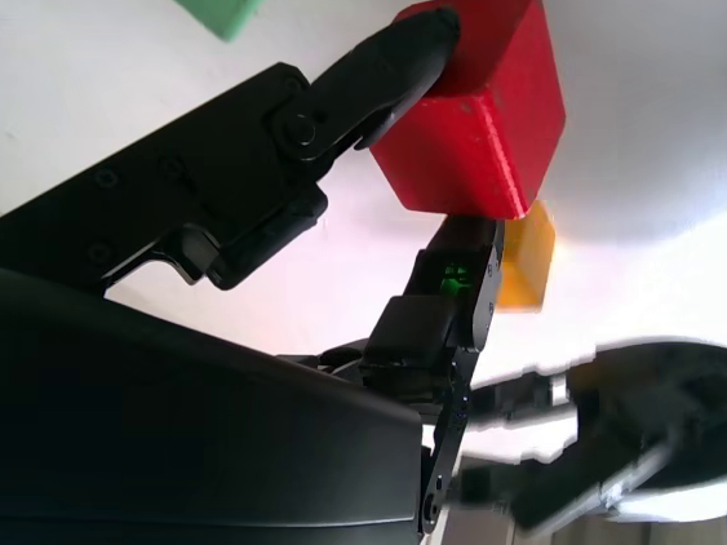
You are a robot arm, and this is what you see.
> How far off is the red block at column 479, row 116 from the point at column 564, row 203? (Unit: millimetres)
Approximately 178 millimetres
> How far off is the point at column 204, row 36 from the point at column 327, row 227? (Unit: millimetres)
Approximately 142 millimetres
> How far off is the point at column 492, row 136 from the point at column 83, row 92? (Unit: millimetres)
Approximately 288 millimetres
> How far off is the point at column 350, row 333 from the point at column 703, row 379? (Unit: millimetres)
Approximately 321 millimetres
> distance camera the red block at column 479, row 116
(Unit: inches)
Approximately 4.5 inches
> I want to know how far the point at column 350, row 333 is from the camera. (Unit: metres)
Approximately 0.497 metres
